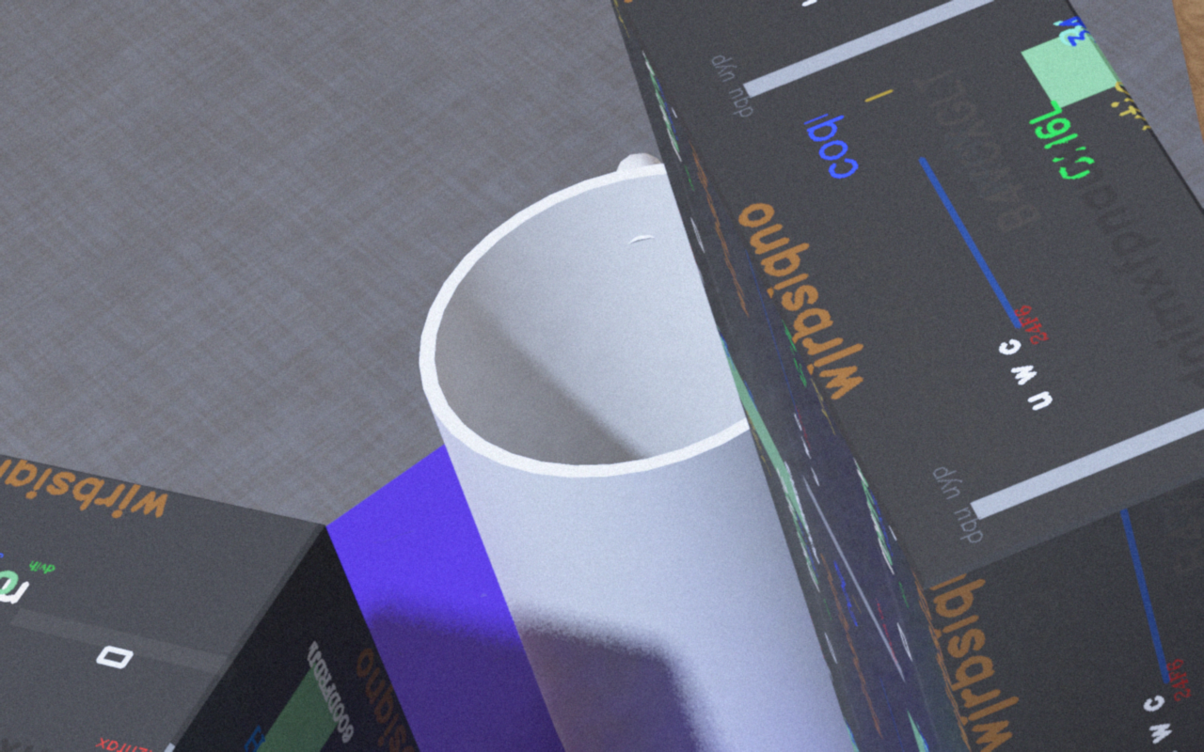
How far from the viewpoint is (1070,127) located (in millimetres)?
758

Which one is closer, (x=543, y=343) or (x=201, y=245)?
(x=543, y=343)

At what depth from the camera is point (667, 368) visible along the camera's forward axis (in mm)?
992

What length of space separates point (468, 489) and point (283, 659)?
12.1cm

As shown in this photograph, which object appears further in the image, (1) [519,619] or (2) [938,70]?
(1) [519,619]

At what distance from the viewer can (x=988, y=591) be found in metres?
0.700

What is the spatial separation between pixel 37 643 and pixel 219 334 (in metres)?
1.306

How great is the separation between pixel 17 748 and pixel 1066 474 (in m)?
0.197

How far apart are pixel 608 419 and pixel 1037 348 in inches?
10.98

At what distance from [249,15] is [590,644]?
1.368m

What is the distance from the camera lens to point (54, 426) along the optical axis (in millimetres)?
2102

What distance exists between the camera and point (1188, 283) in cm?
72.6

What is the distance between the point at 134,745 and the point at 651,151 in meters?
1.354

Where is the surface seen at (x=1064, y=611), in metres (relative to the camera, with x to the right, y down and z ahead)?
(0.068, 0.035, 0.707)

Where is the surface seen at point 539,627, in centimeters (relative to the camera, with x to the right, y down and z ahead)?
(-1.2, 5.0, 94.7)

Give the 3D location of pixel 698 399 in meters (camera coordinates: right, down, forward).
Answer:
(0.020, 0.005, 0.999)

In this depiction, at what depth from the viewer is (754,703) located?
94.2 centimetres

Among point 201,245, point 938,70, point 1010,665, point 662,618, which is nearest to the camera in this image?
point 1010,665

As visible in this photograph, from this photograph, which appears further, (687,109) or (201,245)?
(201,245)

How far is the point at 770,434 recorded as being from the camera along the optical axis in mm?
851

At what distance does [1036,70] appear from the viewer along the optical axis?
0.770 meters

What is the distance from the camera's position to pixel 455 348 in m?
0.948

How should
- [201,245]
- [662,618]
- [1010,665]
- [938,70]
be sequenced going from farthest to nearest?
[201,245]
[662,618]
[938,70]
[1010,665]
